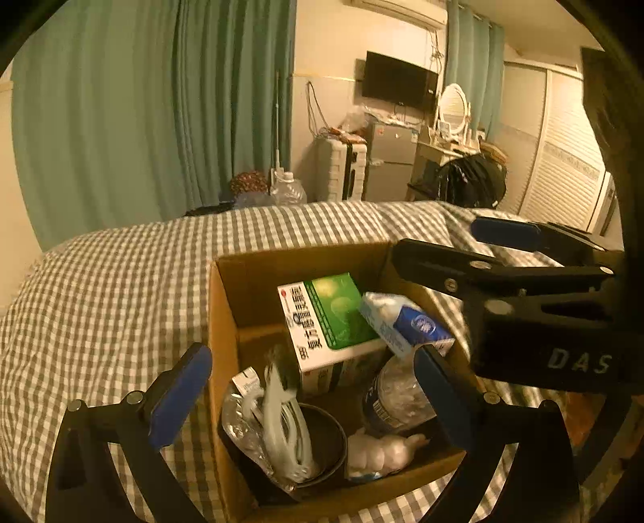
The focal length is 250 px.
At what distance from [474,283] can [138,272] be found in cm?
43.6

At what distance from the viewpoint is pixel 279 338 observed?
0.941 ft

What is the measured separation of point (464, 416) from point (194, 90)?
7.295 feet

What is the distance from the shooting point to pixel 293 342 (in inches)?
7.77

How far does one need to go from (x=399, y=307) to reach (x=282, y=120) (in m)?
2.029

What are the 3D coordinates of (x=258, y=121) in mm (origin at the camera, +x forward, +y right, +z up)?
(1740, -458, 1291)

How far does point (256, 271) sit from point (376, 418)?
0.175 metres

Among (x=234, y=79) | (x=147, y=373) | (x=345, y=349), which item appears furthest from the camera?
(x=234, y=79)

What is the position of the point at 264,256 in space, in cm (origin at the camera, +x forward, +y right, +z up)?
(23.4, -4.7, 1.9)

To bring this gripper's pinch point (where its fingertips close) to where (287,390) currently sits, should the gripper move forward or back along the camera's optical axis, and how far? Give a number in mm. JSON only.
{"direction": "forward", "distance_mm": 61}

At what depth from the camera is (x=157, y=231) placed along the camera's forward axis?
428mm

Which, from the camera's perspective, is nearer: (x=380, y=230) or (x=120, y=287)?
(x=120, y=287)

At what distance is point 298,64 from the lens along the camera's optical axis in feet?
4.665

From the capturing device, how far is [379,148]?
5.225 ft

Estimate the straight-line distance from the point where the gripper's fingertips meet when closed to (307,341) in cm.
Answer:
7.0

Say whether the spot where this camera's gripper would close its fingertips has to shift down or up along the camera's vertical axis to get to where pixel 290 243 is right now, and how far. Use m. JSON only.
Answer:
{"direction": "up", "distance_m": 0.088}

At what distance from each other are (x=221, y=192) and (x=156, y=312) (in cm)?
199.0

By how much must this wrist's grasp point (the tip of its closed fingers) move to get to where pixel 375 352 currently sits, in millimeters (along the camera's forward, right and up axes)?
(65, 52, -28)

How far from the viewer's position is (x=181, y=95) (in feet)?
4.335

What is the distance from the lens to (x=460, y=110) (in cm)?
169.8

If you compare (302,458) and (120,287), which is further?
(120,287)

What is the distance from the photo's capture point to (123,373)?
21.4cm

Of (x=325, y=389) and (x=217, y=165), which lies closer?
(x=325, y=389)

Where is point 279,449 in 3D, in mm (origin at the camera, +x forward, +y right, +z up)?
(144, -24, -123)

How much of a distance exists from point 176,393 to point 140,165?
1.372 meters

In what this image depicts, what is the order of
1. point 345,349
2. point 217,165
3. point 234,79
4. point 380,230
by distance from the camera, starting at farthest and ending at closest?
point 217,165
point 234,79
point 380,230
point 345,349

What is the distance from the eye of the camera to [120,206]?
0.817 meters
